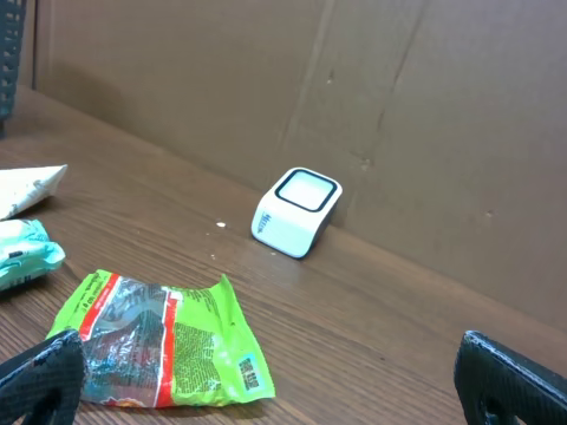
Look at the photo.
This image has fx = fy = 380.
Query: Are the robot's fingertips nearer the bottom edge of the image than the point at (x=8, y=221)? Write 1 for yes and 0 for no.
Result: 1.
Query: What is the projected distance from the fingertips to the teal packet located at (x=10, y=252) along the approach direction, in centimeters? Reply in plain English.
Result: Only counting the approach direction, the teal packet located at (x=10, y=252) is forward of the fingertip plane by 19.6 centimeters.
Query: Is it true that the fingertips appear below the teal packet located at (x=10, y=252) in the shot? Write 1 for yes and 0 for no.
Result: 1.
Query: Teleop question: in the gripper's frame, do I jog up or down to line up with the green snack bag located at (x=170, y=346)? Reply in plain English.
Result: In the gripper frame, the vertical direction toward the green snack bag located at (x=170, y=346) is down.
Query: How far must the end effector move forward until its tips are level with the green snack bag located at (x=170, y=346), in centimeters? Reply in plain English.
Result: To be level with the green snack bag located at (x=170, y=346), the gripper must still advance 14.9 centimeters.
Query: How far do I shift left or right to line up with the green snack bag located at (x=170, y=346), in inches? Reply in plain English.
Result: Relative to the jaws, the side-to-side position of the green snack bag located at (x=170, y=346) is 3.0 inches to the left.
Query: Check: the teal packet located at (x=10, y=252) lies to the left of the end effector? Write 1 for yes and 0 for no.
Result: 1
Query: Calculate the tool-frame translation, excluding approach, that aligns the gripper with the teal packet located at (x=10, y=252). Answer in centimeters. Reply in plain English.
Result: Aligning the claw with the teal packet located at (x=10, y=252) in gripper coordinates takes 21.3 centimeters to the left and 8.9 centimeters down.
